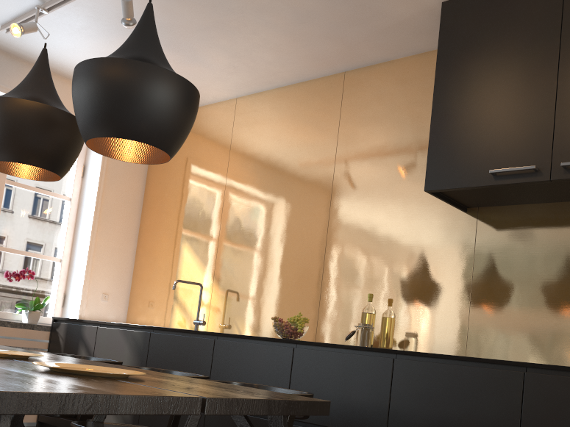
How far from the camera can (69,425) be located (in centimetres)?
465

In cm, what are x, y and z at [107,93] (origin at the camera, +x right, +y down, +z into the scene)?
(-53, -36, 203)

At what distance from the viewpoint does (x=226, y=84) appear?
16.8 ft

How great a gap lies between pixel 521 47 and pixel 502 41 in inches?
4.4

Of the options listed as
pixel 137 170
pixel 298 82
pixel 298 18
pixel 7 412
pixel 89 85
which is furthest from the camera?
pixel 137 170

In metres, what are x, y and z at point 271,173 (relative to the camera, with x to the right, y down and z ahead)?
(-0.10, -0.30, 4.89)

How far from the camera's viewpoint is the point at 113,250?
562 centimetres

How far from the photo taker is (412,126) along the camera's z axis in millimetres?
4143

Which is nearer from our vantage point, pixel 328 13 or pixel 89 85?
pixel 89 85

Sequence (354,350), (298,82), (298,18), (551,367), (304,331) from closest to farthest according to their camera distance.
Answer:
1. (551,367)
2. (354,350)
3. (304,331)
4. (298,18)
5. (298,82)

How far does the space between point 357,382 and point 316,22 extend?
2.17 meters

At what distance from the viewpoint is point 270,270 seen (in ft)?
15.3

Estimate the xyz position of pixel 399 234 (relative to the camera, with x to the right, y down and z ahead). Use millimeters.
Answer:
(708, 133, 4010)

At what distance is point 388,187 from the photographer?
4152 mm

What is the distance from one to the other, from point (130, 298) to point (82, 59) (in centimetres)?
200

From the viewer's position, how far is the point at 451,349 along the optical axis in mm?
3594

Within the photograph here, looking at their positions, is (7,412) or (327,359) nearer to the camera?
(7,412)

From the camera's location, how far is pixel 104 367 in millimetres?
2227

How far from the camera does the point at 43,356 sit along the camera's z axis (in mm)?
2809

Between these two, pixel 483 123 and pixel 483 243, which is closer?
pixel 483 123

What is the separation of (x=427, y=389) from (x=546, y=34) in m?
1.78

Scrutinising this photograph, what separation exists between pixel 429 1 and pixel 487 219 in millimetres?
1232

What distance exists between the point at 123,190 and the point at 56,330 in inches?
53.5
